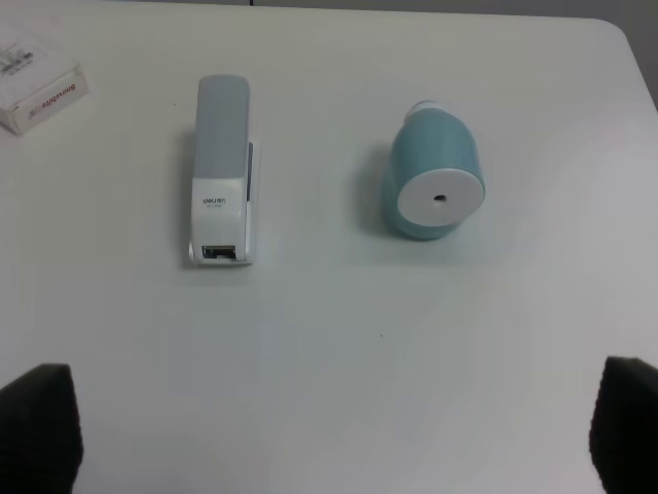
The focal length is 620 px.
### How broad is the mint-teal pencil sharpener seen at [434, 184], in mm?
71 mm.

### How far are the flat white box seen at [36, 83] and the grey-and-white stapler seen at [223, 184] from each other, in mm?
221 mm.

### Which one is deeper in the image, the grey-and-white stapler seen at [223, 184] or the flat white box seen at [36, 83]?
The flat white box.

